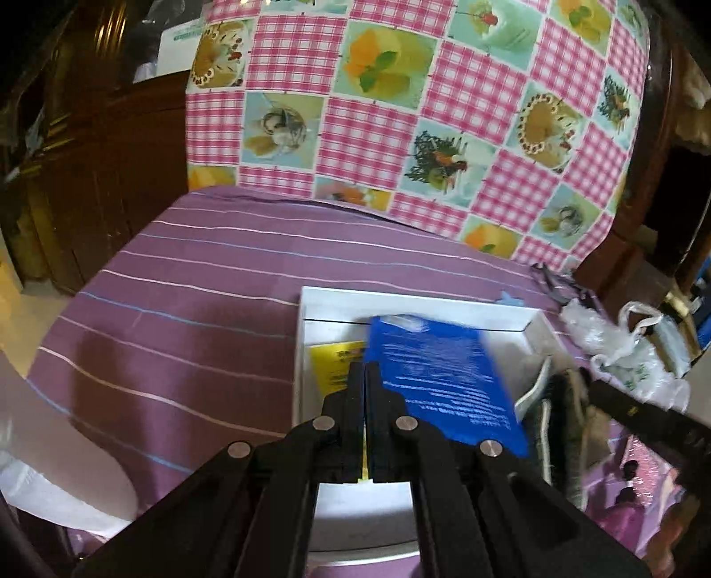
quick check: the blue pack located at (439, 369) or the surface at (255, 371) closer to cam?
blue pack located at (439, 369)

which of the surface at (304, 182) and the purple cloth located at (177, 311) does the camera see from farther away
surface at (304, 182)

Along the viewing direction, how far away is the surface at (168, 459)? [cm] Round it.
12

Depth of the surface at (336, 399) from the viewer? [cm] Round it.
9

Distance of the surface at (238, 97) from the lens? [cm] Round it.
28

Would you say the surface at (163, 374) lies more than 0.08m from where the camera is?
yep

